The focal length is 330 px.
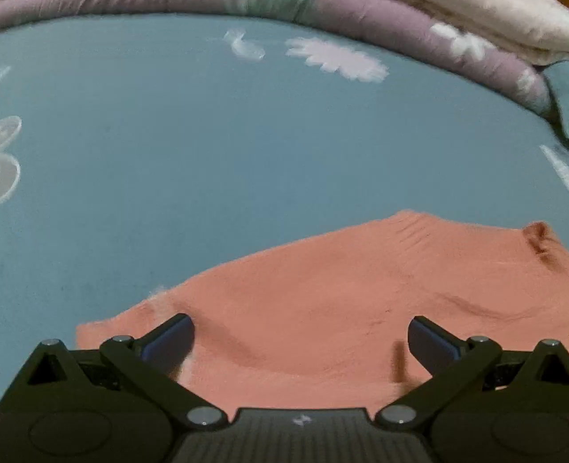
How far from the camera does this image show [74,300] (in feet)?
0.46

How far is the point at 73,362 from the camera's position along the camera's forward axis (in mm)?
72

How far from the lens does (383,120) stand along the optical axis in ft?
1.02

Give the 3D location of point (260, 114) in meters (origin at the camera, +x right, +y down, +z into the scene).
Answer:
(-0.021, -0.101, 0.273)

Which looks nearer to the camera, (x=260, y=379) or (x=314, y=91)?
(x=260, y=379)

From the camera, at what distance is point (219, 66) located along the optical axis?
1.070 ft

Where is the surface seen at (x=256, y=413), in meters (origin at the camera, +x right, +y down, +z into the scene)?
(-0.006, 0.038, 0.061)

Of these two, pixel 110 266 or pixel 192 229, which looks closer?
pixel 110 266

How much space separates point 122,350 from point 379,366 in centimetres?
11.3

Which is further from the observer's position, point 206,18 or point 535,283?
point 206,18

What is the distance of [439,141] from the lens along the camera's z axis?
31.0cm

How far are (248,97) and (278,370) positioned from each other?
0.24 metres

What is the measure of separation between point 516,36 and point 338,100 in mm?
512

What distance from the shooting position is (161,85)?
0.929 ft

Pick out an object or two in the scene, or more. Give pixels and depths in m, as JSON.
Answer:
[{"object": "flower-printed sheet", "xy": [172, 162], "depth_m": 0.216}, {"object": "sweater", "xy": [349, 304], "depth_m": 0.162}]

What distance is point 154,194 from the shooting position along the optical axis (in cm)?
19.5

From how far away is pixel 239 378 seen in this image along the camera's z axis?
127mm

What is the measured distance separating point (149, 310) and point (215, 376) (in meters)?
0.04
